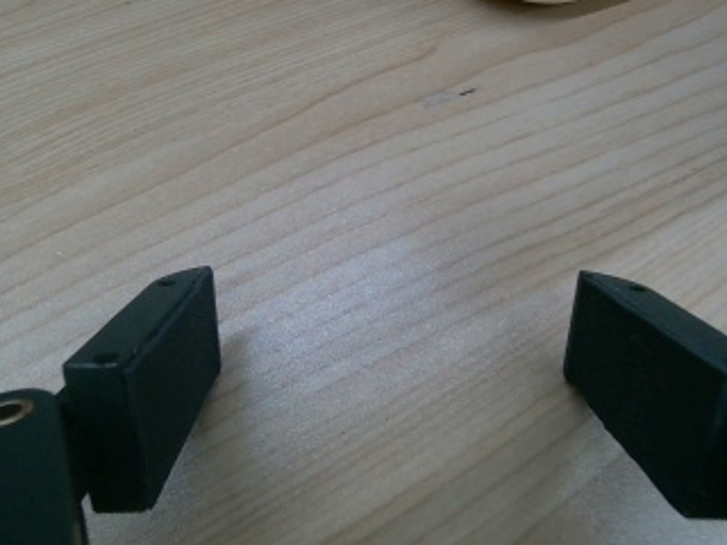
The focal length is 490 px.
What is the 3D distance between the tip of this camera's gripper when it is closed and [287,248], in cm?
2.8

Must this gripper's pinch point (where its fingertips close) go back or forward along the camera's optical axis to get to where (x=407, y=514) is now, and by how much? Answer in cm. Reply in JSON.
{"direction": "back", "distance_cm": 2.2}

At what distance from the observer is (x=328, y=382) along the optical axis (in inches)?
4.06

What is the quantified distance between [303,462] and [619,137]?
12.0cm

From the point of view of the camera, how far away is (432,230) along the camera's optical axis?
0.401 ft

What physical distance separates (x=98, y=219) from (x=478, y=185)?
97mm

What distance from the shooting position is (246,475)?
9.4 centimetres

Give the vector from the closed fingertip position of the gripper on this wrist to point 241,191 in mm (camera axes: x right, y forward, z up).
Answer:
(-37, 12, 28)

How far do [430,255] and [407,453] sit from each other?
0.150 feet

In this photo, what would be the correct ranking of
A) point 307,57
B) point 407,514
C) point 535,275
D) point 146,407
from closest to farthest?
point 146,407, point 407,514, point 535,275, point 307,57

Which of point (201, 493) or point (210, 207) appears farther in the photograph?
point (210, 207)

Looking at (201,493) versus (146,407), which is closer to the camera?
(146,407)

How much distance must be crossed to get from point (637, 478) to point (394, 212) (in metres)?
0.076

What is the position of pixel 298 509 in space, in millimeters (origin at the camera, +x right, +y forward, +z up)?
(-12, 91, -44)

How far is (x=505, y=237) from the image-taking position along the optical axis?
0.400 ft

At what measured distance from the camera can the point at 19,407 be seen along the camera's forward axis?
6.1 cm

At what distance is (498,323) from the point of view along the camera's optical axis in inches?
4.37

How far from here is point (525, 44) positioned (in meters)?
0.157

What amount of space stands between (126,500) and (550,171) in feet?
0.396

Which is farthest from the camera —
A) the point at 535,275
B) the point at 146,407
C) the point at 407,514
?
the point at 535,275

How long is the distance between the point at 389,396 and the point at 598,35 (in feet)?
0.448

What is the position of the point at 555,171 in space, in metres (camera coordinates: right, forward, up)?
(0.051, 0.133, 0.027)

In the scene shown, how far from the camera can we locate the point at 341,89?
14.5 centimetres

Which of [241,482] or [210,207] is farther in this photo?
[210,207]

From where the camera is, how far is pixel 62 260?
4.49 inches

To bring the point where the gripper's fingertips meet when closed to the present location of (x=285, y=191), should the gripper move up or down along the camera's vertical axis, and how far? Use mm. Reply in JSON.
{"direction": "up", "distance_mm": 28}

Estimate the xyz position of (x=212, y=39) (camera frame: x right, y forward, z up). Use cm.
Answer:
(-4.8, 15.4, 7.4)
